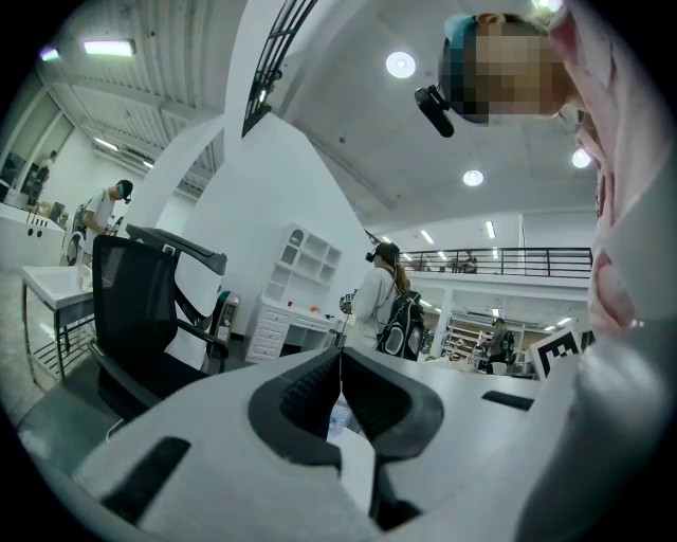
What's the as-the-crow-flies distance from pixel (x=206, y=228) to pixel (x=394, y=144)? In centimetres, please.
528

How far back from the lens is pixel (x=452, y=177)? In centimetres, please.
409

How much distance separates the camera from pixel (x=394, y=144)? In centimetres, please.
401

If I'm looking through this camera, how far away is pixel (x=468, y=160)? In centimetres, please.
329

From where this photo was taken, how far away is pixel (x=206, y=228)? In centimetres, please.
170

